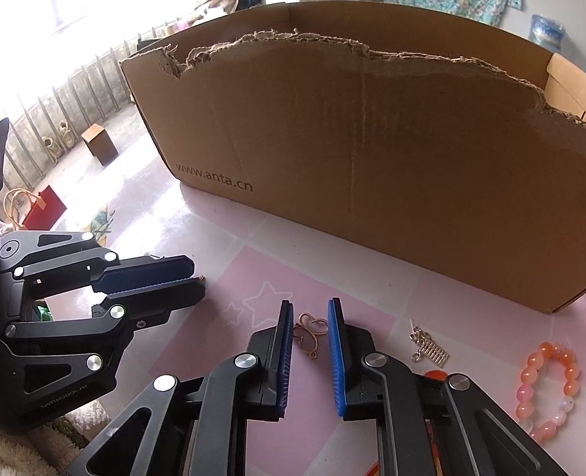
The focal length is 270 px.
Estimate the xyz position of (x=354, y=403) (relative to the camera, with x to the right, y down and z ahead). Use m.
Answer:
(0.016, 0.047, 0.064)

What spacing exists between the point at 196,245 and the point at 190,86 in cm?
9.7

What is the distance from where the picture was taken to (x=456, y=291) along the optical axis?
0.405ft

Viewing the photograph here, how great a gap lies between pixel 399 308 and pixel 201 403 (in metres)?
0.102

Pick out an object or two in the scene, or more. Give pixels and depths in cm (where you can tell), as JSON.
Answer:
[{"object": "orange bead bracelet", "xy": [548, 388]}, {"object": "rose-gold wire pendant", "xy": [308, 333]}, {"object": "pink counter", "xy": [474, 306], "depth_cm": 11.6}, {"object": "torn cardboard box", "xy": [394, 153], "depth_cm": 9.0}, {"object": "silver chained charm", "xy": [432, 346], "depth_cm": 11.0}]

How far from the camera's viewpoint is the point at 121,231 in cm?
18.8

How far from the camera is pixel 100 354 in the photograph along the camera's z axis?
8.3cm

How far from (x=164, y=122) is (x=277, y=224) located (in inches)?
3.99

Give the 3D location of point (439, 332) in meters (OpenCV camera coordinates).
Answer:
(0.072, 0.047, 0.113)

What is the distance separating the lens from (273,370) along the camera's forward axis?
0.075 meters

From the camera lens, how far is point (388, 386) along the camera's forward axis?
0.063 m

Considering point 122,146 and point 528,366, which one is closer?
point 528,366

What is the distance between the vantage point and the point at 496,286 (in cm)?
11.0

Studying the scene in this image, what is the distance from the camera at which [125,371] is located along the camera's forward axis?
12.0cm

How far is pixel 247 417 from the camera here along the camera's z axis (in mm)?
66

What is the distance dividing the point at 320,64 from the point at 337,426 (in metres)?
0.142

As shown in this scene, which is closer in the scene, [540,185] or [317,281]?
[540,185]

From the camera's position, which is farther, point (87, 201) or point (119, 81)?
point (119, 81)
